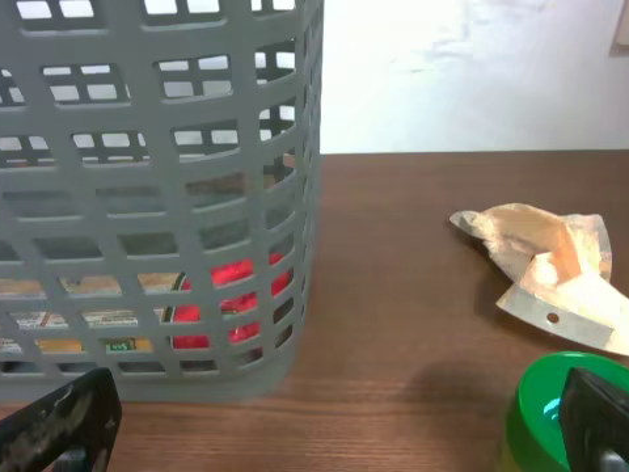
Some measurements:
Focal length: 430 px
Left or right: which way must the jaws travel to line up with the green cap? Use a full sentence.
To bring the tool in line with the green cap, nudge it right.

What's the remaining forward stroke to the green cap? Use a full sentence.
The approach-axis offset between the TCP and the green cap is 2 inches.

